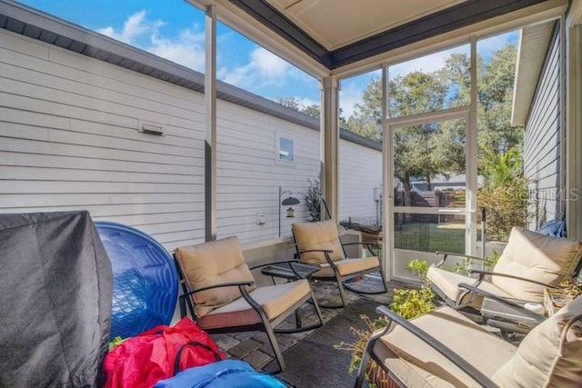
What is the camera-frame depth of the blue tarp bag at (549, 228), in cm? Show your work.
Edges: (537, 229), (566, 232)
Actual size across the line of sight ≈ 27.5 cm
Size in pixels = √((566 - 537)² + (232 - 229)²) = 29 px
Focal length ≈ 290 px
Distance = focal length × actual size / size in pixels = 290 × 27.5 / 29 = 275.0 cm
